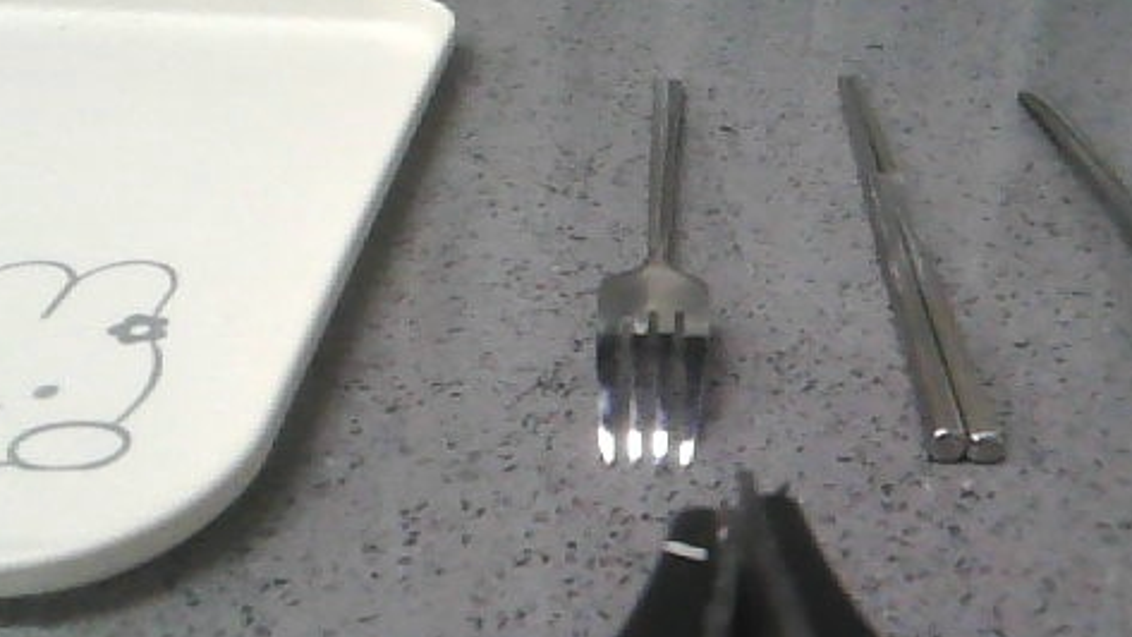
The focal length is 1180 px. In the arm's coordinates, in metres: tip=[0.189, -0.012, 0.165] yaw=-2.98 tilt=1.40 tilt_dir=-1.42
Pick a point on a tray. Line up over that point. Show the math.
Tray: at (156, 204)
Where the gripper would land: below the picture
Error right in the picture ≈ -0.143 m
Error up in the picture ≈ 0.177 m
Picture right, in the arm's axes = (cos(yaw), sin(yaw)) = (cos(-2.98), sin(-2.98)) = (-0.987, -0.161)
Picture up, in the arm's axes = (-sin(yaw), cos(yaw)) = (0.161, -0.987)
Move = error right × picture right + error up × picture up = -0.143 × (-0.987, -0.161) + 0.177 × (0.161, -0.987) = (0.170, -0.152) m
New position = tip + move = (0.189, -0.012) + (0.170, -0.152) = (0.359, -0.164) m
Distance to move = √(0.170² + (-0.152)²) = 0.228 m
Lined up already (within 0.02 m)? 0.228 ≥ 0.02, so no
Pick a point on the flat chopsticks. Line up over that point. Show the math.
Flat chopsticks: at (920, 276)
Where the gripper would land: below the picture
Error right in the picture ≈ 0.043 m
Error up in the picture ≈ 0.150 m
Picture right, in the arm's axes = (cos(yaw), sin(yaw)) = (cos(-2.98), sin(-2.98)) = (-0.987, -0.161)
Picture up, in the arm's axes = (-sin(yaw), cos(yaw)) = (0.161, -0.987)
Move = error right × picture right + error up × picture up = 0.043 × (-0.987, -0.161) + 0.150 × (0.161, -0.987) = (-0.018, -0.155) m
New position = tip + move = (0.189, -0.012) + (-0.018, -0.155) = (0.171, -0.167) m
Distance to move = √((-0.018)² + (-0.155)²) = 0.156 m
Lined up already (within 0.02 m)? 0.156 ≥ 0.02, so no
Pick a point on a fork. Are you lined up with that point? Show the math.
Fork: at (659, 302)
Where the gripper would land: below the picture
Error right in the picture ≈ -0.016 m
Error up in the picture ≈ 0.123 m
Picture right, in the arm's axes = (cos(yaw), sin(yaw)) = (cos(-2.98), sin(-2.98)) = (-0.987, -0.161)
Picture up, in the arm's axes = (-sin(yaw), cos(yaw)) = (0.161, -0.987)
Move = error right × picture right + error up × picture up = -0.016 × (-0.987, -0.161) + 0.123 × (0.161, -0.987) = (0.036, -0.119) m
New position = tip + move = (0.189, -0.012) + (0.036, -0.119) = (0.225, -0.131) m
Distance to move = √(0.036² + (-0.119)²) = 0.124 m
Lined up (within 0.02 m)? 0.124 ≥ 0.02, so no
